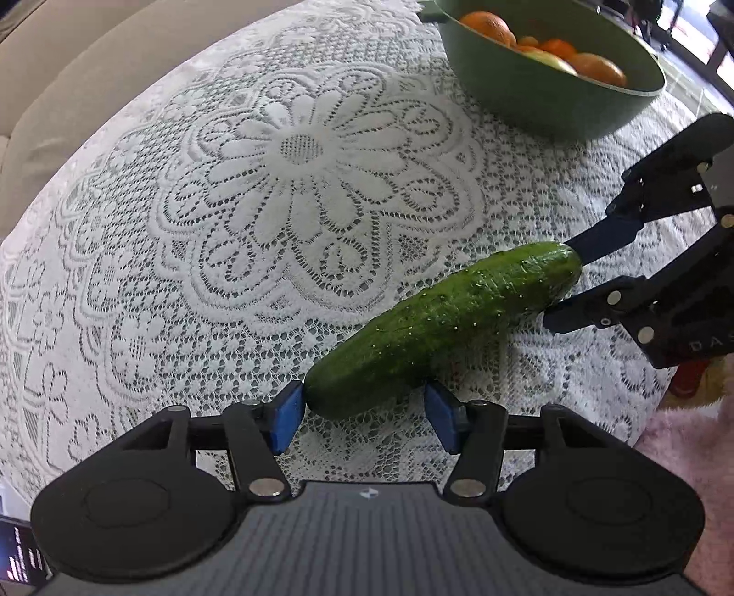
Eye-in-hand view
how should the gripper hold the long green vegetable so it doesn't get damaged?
grip it gently but firmly around the middle, without squeezing hard enough to bruise the skin.

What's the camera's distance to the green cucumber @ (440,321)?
about 5.5 inches

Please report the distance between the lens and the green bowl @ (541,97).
about 6.6 inches

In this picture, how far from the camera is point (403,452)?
about 6.3 inches

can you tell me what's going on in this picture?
black robot grippers are at a cucumber over a lace-covered table, with a bowl of round produce near the top.

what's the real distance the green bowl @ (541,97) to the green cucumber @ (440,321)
about 6.3 inches

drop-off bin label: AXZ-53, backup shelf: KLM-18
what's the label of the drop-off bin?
AXZ-53

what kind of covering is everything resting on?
it's a pale, lacy cloth with a big flower pattern.

